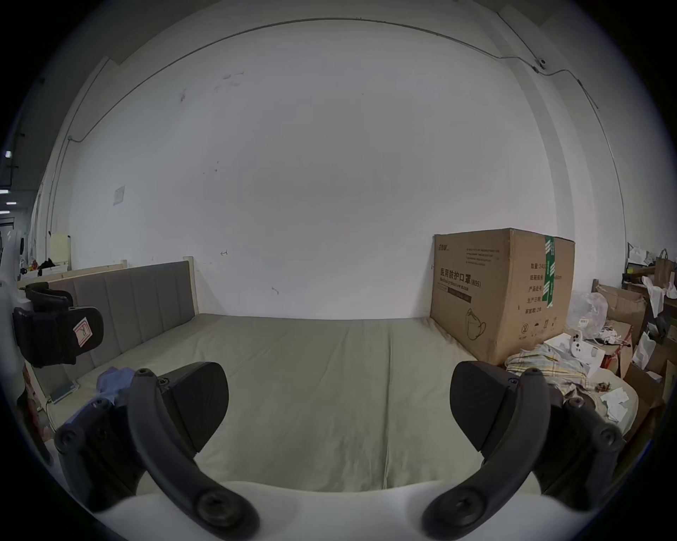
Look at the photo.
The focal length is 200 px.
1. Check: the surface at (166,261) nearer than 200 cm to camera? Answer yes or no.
Yes
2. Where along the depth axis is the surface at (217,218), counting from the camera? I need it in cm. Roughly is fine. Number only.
107
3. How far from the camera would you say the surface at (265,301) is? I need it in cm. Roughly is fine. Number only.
113
